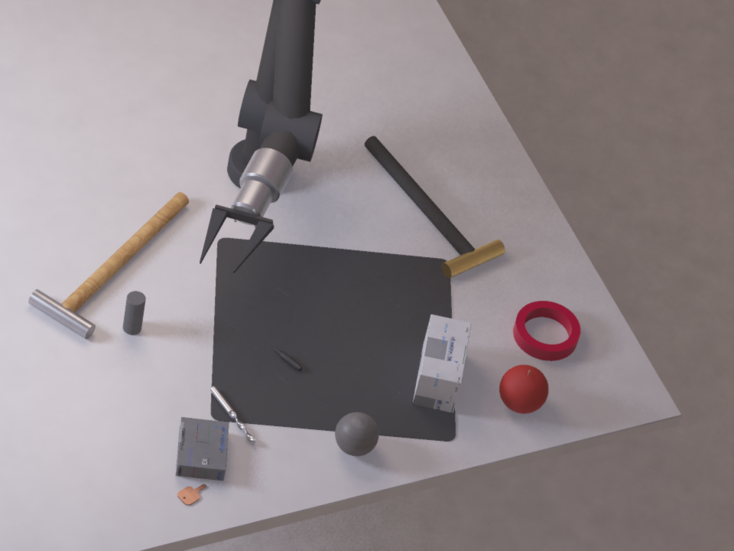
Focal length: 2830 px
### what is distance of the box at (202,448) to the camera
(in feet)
13.9 feet

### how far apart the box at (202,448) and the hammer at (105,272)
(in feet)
1.2 feet

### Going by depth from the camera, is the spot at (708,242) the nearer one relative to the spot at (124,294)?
nope

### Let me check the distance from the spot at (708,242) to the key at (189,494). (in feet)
6.7 feet

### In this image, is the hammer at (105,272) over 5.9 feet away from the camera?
yep

